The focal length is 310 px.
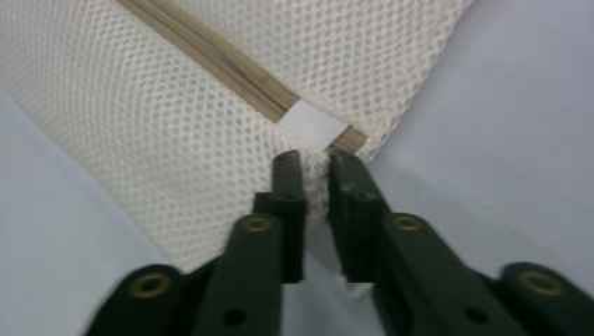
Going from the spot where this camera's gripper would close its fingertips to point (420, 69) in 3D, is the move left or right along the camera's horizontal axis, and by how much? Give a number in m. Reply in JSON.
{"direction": "right", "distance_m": 0.032}

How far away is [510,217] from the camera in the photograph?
0.322 feet

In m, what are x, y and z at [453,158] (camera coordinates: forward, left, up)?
(0.108, -0.056, 0.003)

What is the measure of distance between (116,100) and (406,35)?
113 mm

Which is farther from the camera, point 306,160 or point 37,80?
point 37,80

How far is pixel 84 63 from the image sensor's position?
135mm

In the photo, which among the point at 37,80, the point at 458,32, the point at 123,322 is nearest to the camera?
the point at 123,322

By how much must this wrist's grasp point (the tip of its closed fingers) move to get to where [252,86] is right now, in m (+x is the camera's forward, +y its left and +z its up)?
(0.001, 0.025, 0.037)

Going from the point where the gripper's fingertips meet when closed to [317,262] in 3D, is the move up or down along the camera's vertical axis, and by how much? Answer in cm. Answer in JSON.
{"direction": "down", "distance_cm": 2.5}

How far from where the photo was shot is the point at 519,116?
0.108m

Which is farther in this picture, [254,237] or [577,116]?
[577,116]

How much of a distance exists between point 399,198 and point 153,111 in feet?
0.314

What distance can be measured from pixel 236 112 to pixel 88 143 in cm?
6.6

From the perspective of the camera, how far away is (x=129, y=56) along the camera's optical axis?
12.7 cm

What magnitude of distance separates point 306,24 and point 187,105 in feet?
0.171

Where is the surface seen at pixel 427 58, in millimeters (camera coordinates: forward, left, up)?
(101, -44, 37)

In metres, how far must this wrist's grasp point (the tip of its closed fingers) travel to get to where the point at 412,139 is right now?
0.039

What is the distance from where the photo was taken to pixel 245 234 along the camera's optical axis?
0.063m

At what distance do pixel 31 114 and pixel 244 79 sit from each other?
0.126 m

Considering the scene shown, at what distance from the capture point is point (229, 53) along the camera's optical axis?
0.406 feet

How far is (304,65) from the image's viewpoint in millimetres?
107

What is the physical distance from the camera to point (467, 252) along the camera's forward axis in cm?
9.8

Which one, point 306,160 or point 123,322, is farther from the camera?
point 306,160

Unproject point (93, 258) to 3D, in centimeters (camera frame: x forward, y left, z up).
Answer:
(12.3, 8.3, -3.7)

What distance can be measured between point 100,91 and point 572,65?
18.5 cm

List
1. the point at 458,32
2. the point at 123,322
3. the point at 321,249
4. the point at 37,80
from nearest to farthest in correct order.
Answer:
the point at 123,322, the point at 321,249, the point at 458,32, the point at 37,80

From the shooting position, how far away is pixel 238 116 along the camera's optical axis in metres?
0.106
